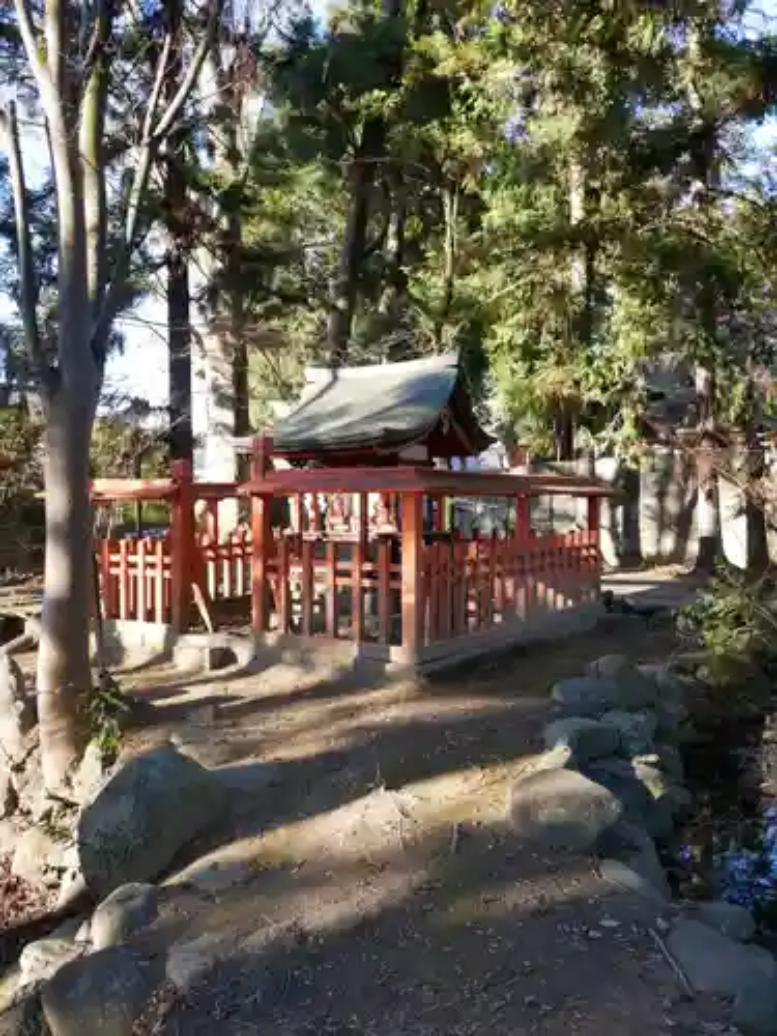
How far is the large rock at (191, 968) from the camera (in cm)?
343.2
